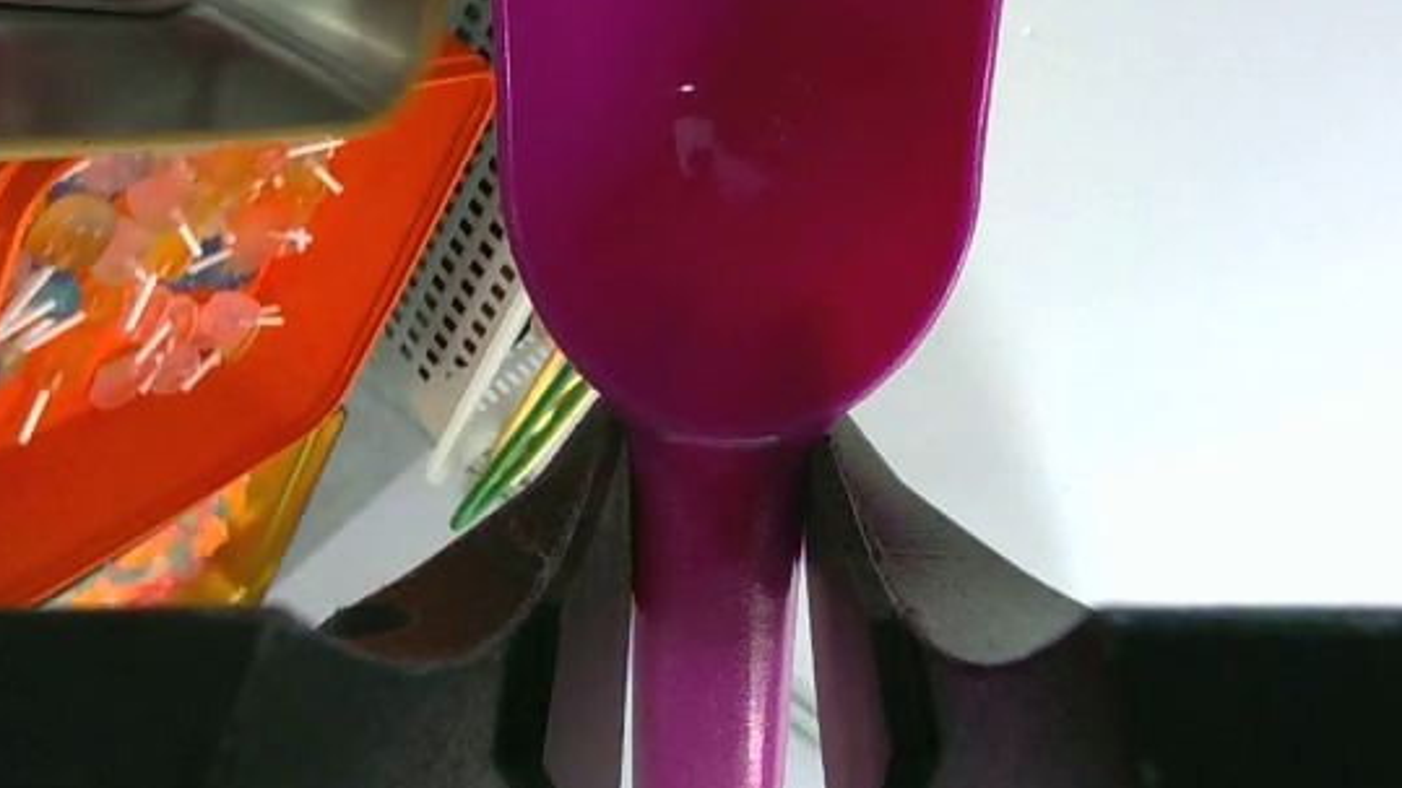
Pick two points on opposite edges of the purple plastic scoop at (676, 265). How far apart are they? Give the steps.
Actual size ≈ 5.3 cm
Opposite edges: (521, 265), (958, 265)
Apparent size = 958 - 521 = 437 px
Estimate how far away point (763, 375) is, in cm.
12.2
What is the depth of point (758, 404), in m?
0.122
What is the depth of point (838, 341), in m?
0.122
